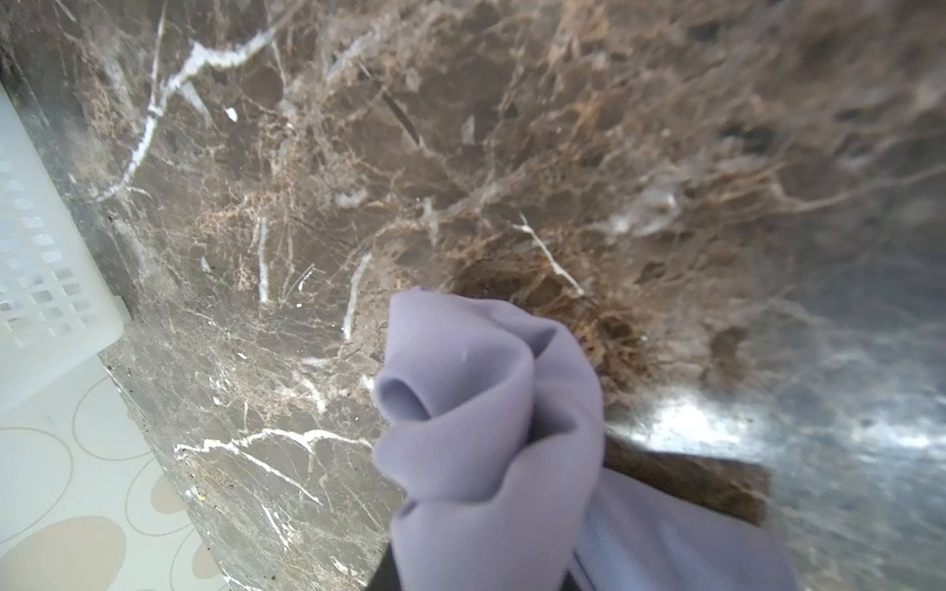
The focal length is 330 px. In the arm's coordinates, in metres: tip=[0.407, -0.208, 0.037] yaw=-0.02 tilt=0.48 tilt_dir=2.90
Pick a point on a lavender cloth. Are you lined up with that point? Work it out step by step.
Lavender cloth: pixel (517, 511)
Spot straight below the gripper: (500, 424)
Offset right in the picture ≈ 0.020 m
Offset up in the picture ≈ 0.021 m (measured in the arm's xy plane; from this camera angle, the point appears below the landing spot)
Picture right, in the arm's axes = (cos(yaw), sin(yaw)) = (cos(-0.02), sin(-0.02)) = (1.000, -0.020)
Picture up, in the arm's axes = (-sin(yaw), cos(yaw)) = (0.020, 1.000)
Move = offset right · picture right + offset up · picture up = 0.020 · (1.000, -0.020) + 0.021 · (0.020, 1.000) = (0.020, 0.021) m
Target = tip + move = (0.407, -0.208) + (0.020, 0.021) = (0.427, -0.187) m
Length of the move = √(0.020² + 0.021²) = 0.029 m
Lined up (within 0.02 m)? 0.029 ≥ 0.02, so no
